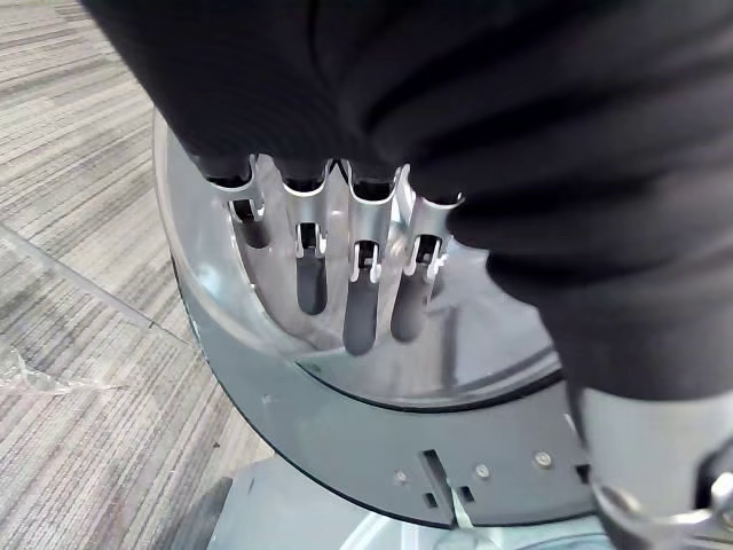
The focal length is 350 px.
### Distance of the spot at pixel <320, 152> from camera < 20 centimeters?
yes

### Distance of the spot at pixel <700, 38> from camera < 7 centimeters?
yes

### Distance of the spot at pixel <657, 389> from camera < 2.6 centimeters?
no

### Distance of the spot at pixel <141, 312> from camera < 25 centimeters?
no

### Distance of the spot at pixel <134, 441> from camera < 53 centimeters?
yes

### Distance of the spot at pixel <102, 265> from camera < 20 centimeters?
no

